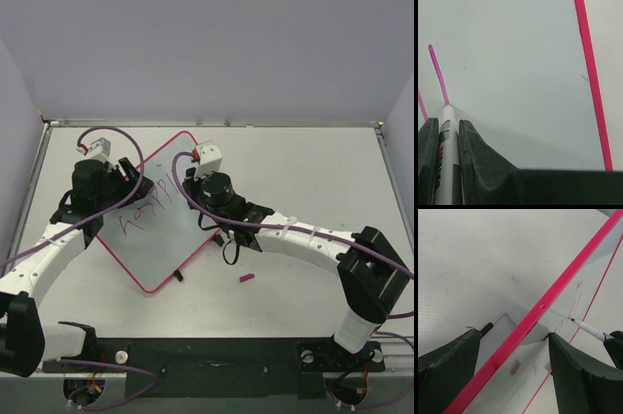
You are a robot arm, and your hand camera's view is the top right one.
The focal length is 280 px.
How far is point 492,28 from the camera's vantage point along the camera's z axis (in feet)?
0.56

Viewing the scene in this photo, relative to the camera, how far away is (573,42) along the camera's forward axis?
191 millimetres

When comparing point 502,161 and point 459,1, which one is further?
point 459,1

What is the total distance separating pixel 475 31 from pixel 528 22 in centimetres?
3.3

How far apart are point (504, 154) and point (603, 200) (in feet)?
0.57

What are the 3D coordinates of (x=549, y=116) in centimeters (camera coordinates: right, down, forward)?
(1.9, 0.9, 20.4)

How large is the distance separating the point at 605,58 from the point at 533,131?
0.23 meters

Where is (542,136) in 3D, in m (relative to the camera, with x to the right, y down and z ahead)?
(0.014, 0.024, 0.208)

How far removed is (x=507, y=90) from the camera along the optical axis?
0.618ft

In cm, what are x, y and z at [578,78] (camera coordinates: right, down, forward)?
(3.8, -1.6, 20.1)

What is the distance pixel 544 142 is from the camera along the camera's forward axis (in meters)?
0.21

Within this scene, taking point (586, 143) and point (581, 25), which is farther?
point (586, 143)

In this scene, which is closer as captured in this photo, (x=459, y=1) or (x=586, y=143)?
(x=459, y=1)

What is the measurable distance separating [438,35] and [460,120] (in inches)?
2.35

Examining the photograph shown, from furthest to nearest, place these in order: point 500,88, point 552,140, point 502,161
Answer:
point 552,140 > point 500,88 > point 502,161

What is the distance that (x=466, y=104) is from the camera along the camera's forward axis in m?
0.18

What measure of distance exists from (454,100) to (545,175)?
0.502ft

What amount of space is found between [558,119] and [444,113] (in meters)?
0.08

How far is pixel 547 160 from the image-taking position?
0.22m

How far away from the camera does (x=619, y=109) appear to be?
373mm

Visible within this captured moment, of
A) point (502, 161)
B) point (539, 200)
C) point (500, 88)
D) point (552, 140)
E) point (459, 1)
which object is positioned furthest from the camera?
point (552, 140)

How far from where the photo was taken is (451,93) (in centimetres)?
17.8

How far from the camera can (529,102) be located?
7.72 inches
